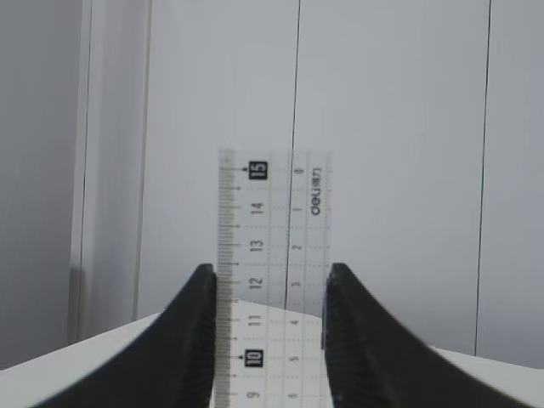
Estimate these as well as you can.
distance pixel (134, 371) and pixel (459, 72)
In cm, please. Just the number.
89.1

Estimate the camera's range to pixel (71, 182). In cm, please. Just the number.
132.0

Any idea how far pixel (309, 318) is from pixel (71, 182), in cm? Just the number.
137.2

